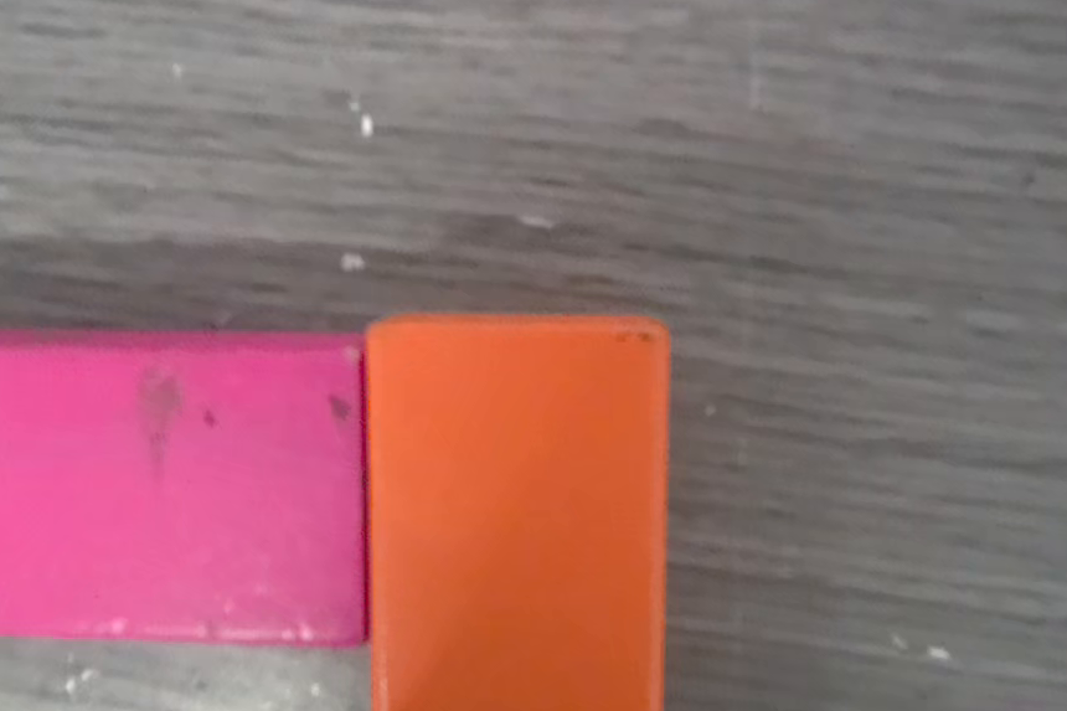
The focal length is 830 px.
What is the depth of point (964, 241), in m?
0.090
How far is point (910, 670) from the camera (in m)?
0.094
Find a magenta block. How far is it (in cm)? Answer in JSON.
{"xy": [36, 483], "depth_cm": 8.3}
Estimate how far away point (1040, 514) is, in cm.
9.2
